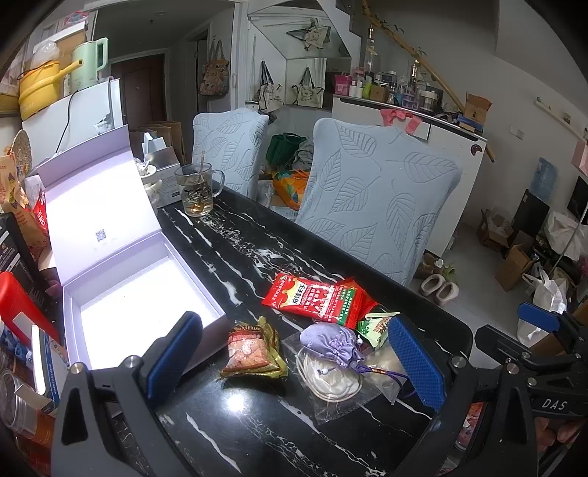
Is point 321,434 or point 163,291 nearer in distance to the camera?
point 321,434

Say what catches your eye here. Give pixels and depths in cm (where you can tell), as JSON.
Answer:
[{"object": "clear zip bag", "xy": [342, 382]}, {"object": "black marble table", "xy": [235, 249], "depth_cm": 40.6}, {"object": "lilac drawstring pouch", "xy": [331, 342], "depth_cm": 22.0}, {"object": "glass mug", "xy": [196, 191]}, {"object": "open lilac box", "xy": [140, 293], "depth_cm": 30.2}, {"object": "green triangular packet", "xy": [376, 326], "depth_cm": 26.0}]

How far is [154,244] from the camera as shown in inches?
13.46

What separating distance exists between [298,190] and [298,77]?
4.998 feet

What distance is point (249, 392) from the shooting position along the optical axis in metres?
0.215

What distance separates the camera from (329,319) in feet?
0.895

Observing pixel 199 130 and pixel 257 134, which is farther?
pixel 199 130

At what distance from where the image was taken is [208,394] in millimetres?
206

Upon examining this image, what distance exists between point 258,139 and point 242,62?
59.99 inches

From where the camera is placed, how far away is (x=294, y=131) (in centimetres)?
220.8

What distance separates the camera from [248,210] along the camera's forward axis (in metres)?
0.515

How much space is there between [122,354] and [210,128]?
86.4 cm

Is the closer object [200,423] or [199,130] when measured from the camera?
[200,423]

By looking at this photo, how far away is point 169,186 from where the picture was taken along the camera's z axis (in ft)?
1.661

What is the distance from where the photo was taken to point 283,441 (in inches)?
6.71

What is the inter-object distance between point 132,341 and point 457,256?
6.967ft

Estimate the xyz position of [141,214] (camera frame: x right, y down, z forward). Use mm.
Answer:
(-268, -60, 331)

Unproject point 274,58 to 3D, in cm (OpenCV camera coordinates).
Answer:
(-17.7, -185.1, 162.1)
